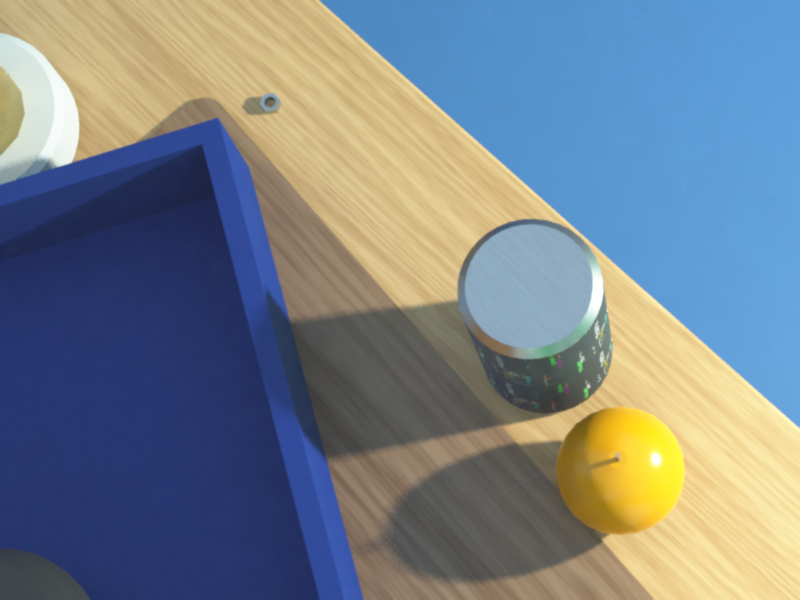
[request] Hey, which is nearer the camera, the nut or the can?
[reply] can
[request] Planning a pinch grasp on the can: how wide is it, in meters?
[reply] 0.062
